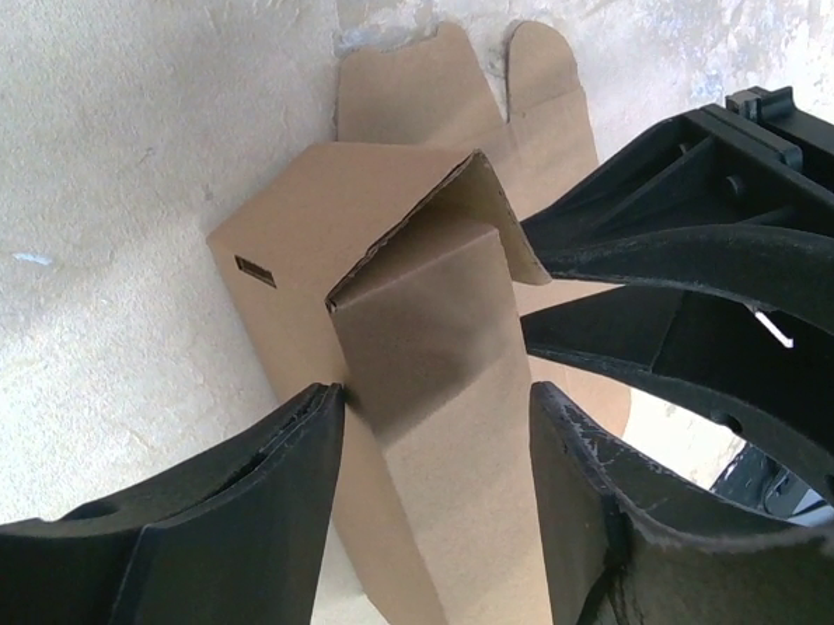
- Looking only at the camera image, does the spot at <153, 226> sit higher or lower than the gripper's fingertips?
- Higher
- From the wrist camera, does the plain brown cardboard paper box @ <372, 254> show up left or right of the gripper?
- Left
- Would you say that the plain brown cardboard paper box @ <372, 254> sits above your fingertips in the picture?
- Yes
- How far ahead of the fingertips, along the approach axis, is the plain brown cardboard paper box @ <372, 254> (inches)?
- 0.6 inches
